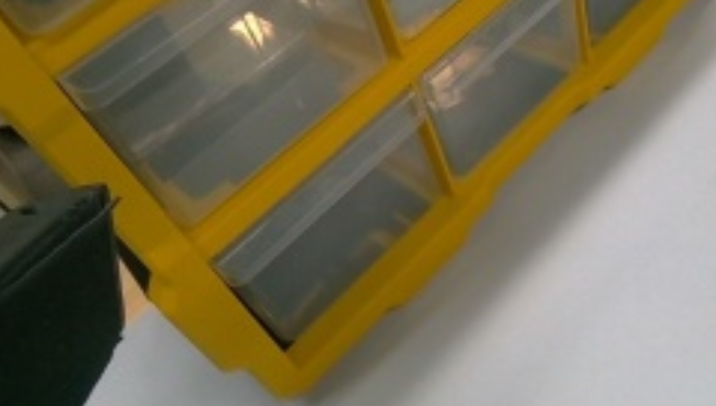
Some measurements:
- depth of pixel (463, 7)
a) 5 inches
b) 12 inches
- b
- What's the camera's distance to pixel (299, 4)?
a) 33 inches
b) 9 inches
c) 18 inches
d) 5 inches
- b
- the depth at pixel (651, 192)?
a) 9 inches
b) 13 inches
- b
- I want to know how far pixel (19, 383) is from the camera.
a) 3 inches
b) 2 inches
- a
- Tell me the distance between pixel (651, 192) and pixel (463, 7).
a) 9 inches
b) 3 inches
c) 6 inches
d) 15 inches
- c
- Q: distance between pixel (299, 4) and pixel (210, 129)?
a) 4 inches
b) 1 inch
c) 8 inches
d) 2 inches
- d
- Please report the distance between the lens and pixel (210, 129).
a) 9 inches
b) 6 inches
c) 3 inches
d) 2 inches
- a
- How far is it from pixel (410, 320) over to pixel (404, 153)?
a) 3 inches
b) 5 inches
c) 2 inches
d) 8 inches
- a
